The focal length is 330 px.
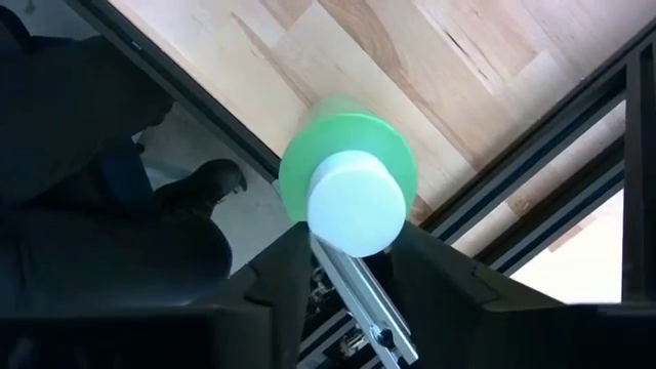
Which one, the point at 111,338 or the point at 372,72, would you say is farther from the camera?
the point at 372,72

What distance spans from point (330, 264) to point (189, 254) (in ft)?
1.13

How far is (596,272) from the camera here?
28.2 cm

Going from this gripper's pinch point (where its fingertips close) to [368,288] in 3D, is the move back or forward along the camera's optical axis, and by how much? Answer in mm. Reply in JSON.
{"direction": "forward", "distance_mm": 92}

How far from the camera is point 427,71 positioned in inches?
9.23

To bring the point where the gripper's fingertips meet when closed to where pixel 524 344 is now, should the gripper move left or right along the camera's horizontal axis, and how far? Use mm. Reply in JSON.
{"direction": "right", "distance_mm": 17}

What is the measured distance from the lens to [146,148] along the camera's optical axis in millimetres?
966

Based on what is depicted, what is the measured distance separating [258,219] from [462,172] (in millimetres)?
890

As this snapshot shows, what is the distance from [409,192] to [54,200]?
548 mm

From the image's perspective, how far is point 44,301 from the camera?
1.429 feet

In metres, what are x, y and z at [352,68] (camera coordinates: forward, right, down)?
(0.234, 0.017, -0.081)

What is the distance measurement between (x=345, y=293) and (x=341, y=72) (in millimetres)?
149

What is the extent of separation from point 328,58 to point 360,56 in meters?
0.02

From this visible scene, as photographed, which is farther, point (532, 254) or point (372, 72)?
point (532, 254)

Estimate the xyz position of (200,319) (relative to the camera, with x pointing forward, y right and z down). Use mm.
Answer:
(35, -13, 14)

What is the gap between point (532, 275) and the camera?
28.4cm

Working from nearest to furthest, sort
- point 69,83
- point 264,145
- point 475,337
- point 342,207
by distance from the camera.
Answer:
point 475,337, point 342,207, point 264,145, point 69,83

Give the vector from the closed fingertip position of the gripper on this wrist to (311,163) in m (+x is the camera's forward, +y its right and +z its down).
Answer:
(0.001, -0.016, -0.025)

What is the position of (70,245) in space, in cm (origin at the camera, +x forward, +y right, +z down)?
(44.5, -34.6, 8.2)

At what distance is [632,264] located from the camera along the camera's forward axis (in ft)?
0.42

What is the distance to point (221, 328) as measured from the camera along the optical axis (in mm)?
38

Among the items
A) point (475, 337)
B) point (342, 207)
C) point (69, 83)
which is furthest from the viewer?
point (69, 83)

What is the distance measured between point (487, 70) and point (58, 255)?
0.54m

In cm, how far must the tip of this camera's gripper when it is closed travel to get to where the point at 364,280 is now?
10.3

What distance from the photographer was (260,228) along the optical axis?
1.08 metres

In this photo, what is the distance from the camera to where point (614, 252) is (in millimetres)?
277

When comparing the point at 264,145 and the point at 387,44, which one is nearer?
the point at 387,44
